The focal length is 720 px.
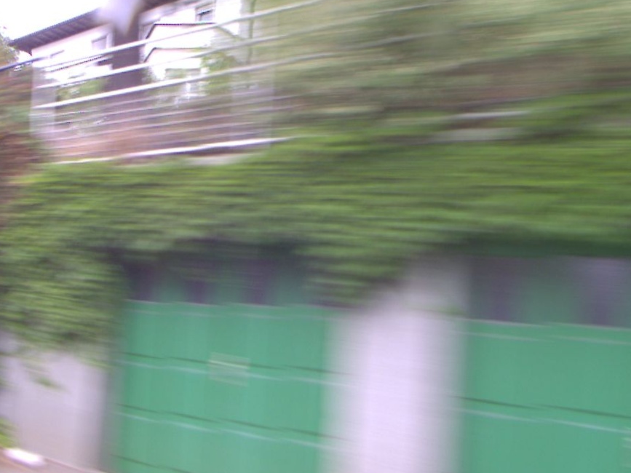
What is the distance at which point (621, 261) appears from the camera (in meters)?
4.37

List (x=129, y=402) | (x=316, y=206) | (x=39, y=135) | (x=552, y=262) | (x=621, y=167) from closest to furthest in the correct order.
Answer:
1. (x=621, y=167)
2. (x=552, y=262)
3. (x=316, y=206)
4. (x=129, y=402)
5. (x=39, y=135)

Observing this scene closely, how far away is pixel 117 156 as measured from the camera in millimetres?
6305

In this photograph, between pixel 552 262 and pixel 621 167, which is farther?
pixel 552 262

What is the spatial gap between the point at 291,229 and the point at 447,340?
1288 mm

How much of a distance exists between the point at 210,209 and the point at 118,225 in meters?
1.00

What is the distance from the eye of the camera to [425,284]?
15.4 feet

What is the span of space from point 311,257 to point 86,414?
243cm

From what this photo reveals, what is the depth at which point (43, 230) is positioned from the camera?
6.47m

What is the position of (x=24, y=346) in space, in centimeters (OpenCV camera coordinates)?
(-273, 97, 646)

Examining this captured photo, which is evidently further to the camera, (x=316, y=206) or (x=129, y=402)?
(x=129, y=402)

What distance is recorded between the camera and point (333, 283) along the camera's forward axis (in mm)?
4831

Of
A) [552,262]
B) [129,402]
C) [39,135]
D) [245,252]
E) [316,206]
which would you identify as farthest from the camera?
[39,135]

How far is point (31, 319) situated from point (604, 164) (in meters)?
4.95

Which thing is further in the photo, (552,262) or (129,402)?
(129,402)

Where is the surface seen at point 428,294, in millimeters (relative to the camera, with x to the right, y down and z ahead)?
(717, 365, 4680)

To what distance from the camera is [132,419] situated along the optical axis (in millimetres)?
6015

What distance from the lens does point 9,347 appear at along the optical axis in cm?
663

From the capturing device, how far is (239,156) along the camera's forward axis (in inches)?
223

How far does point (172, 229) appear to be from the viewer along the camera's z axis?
559 centimetres

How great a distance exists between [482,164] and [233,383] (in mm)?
2438

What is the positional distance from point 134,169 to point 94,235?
636 mm

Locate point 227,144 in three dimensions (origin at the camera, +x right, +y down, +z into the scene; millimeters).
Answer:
(-714, -704, 5836)
